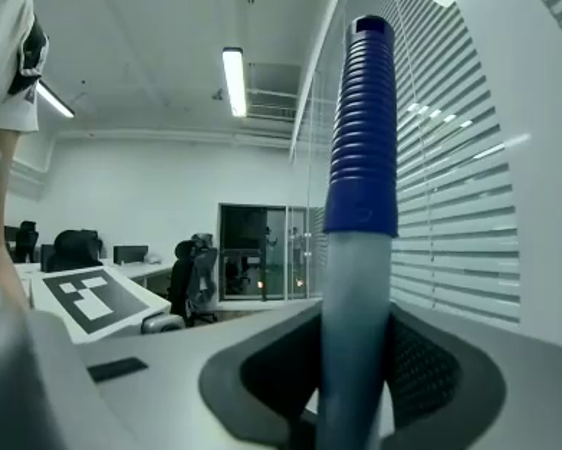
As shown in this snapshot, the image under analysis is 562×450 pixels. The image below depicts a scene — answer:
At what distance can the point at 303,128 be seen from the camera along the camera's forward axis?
2.041 metres

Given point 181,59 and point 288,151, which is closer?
point 181,59

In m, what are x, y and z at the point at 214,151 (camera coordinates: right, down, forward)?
(-1.244, -1.288, 3.942)

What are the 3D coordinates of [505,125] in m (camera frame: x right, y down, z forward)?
(0.199, -0.089, 0.114)

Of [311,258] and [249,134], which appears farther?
[249,134]

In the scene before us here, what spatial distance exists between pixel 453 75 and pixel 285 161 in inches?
158.35

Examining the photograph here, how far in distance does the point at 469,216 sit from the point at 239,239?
4097 millimetres

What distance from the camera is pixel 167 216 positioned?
12.549 ft

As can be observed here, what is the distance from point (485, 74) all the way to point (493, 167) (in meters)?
0.107

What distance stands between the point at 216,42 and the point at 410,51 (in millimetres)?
3245

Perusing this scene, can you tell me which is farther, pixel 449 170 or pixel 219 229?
pixel 219 229

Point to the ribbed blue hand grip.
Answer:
[364, 130]

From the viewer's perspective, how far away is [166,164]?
3.831 m

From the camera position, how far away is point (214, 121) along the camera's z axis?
385.4 centimetres

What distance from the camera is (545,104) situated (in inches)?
2.72

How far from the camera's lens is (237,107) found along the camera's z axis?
8.888ft

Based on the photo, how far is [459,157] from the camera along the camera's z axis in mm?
182

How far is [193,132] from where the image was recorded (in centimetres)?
366.8
